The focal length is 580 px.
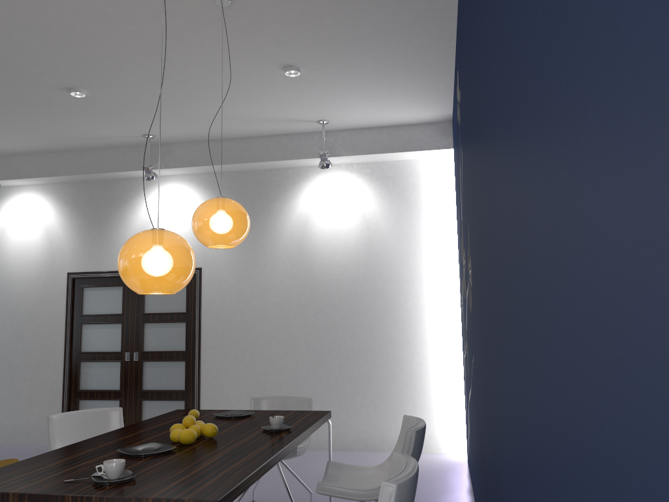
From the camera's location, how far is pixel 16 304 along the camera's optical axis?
7.24m

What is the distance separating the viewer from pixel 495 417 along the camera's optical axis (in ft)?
7.42

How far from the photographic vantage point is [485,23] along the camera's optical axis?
201 centimetres

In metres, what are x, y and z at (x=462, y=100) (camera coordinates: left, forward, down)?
(-0.85, 3.88, -1.00)

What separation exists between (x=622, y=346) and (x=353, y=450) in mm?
6021

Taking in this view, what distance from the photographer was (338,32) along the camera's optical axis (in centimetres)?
427

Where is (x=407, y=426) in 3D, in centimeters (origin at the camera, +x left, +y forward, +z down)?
(-44, 352, 107)

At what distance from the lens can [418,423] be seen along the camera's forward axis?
10.7 feet

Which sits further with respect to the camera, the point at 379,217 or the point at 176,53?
the point at 379,217

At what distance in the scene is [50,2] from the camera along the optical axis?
3815mm

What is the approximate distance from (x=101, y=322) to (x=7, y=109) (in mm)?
2654

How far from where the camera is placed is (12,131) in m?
6.28

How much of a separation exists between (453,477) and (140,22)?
449 centimetres

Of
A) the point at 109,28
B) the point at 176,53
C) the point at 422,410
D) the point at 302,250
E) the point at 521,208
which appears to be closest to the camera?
the point at 521,208

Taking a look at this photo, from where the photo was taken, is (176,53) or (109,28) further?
(176,53)

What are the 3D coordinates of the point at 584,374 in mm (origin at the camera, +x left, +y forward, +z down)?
(-343, 795, 170)

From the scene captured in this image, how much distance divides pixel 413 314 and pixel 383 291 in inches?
16.2

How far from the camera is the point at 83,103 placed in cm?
553

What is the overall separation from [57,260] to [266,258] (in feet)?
8.85

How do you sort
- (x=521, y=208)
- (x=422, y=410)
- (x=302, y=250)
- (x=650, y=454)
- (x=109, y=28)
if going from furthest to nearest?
(x=302, y=250)
(x=422, y=410)
(x=109, y=28)
(x=521, y=208)
(x=650, y=454)

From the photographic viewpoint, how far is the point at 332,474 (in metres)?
3.45

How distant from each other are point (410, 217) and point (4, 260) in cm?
513

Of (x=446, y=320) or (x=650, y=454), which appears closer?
(x=650, y=454)
